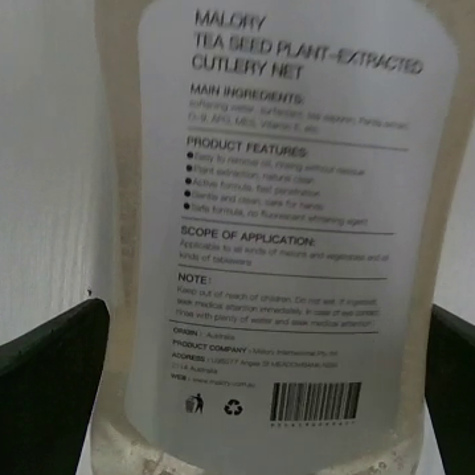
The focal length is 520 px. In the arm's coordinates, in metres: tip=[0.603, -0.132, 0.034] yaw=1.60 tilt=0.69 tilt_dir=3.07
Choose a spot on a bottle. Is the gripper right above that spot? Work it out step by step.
Bottle: at (295, 70)
Spot straight below the gripper: (262, 315)
Offset right in the picture ≈ 0.004 m
Offset up in the picture ≈ 0.062 m
Picture right, in the arm's axes = (cos(yaw), sin(yaw)) = (cos(1.60), sin(1.60)) = (-0.029, 1.000)
Picture up, in the arm's axes = (-sin(yaw), cos(yaw)) = (-1.000, -0.029)
Move = offset right · picture right + offset up · picture up = 0.004 · (-0.029, 1.000) + 0.062 · (-1.000, -0.029) = (-0.062, 0.002) m
Goal = tip + move = (0.603, -0.132) + (-0.062, 0.002) = (0.541, -0.130) m
Length of the move = √((-0.062)² + 0.002²) = 0.062 m
Lined up (within 0.02 m)? 0.062 ≥ 0.02, so no
